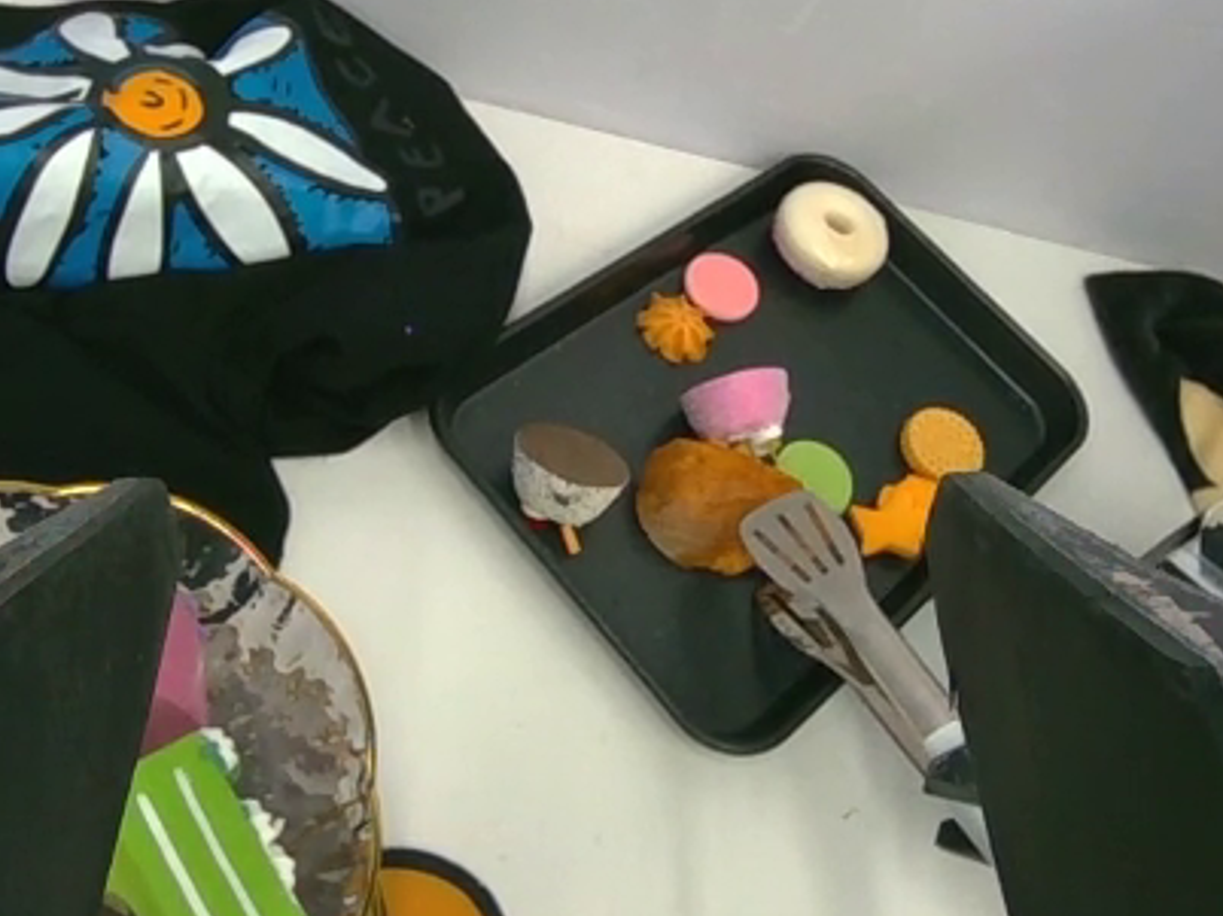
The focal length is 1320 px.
<question>how wide would u say the donut at [829, 229] is
1) 9.8 centimetres
2) 6.7 centimetres</question>
<answer>2) 6.7 centimetres</answer>
<question>Report the depth value at the black tray at [902, 348].
1) 77.6 centimetres
2) 169.8 centimetres
3) 371.4 centimetres</question>
<answer>1) 77.6 centimetres</answer>
<question>how far away is the black tray at [902, 348] from the donut at [829, 229]
1) 16.2 centimetres
2) 8.3 centimetres</question>
<answer>2) 8.3 centimetres</answer>
